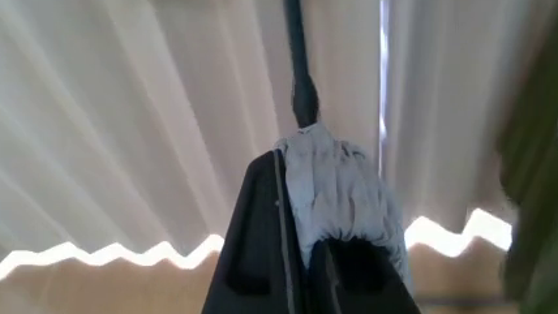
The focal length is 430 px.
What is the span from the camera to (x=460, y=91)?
2.489 feet

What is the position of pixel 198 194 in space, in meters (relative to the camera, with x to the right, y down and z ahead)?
(-0.191, 0.089, 0.998)

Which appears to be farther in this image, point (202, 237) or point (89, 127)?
point (202, 237)

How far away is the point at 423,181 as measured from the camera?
0.940m

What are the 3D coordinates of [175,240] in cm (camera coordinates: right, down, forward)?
(-29.3, 23.4, 117.4)

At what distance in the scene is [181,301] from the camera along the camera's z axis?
120.7 centimetres

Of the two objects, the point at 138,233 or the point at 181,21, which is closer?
the point at 181,21

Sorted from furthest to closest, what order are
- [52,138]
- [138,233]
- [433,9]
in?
[138,233] > [52,138] > [433,9]

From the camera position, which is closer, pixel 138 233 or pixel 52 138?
pixel 52 138

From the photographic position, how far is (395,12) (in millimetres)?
647

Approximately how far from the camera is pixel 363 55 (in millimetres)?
701

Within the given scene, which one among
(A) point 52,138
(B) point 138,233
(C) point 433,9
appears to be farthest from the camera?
(B) point 138,233

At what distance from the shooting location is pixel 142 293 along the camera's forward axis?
1.242 m

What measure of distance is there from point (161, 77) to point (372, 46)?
35.8cm

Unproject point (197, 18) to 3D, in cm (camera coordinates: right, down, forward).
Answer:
(-12.6, -21.2, 65.8)

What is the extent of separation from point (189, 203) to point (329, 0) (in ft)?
1.967

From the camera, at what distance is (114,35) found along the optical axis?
2.232 feet

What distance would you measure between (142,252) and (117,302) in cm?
17.3

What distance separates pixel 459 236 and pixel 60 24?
1.012 metres

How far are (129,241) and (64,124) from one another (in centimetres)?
47.3

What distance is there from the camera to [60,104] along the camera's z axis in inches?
31.23

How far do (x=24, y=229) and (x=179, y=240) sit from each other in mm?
443

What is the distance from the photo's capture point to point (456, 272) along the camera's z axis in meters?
1.134
